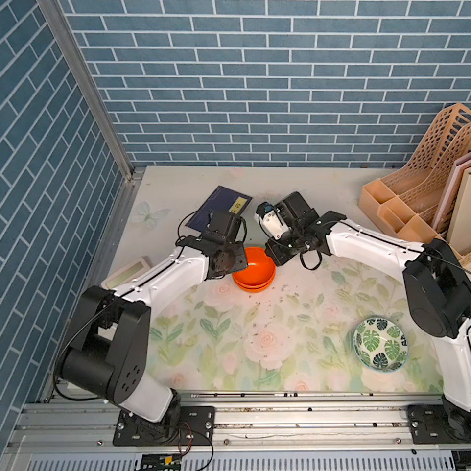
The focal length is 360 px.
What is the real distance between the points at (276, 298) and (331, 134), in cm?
54.6
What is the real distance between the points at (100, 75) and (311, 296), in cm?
83.7
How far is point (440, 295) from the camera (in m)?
0.541
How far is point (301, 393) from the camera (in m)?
0.816
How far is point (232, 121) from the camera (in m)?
1.120
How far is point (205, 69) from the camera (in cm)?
98.5
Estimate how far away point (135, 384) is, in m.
0.477
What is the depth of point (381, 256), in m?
0.595
